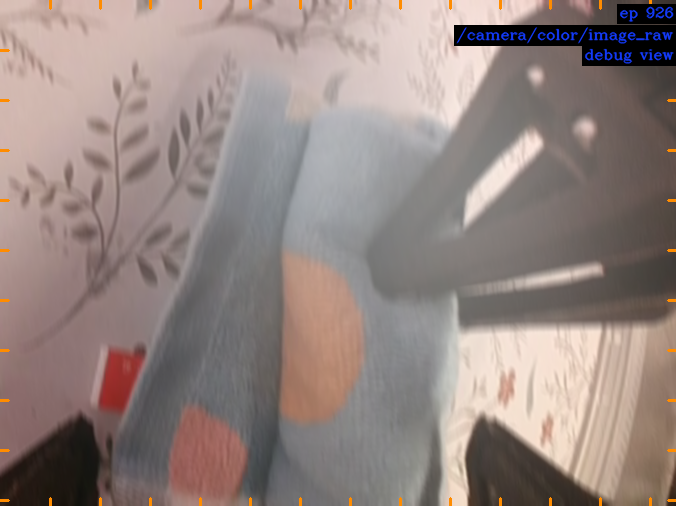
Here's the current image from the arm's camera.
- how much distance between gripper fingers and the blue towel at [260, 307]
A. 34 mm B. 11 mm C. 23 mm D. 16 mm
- A.
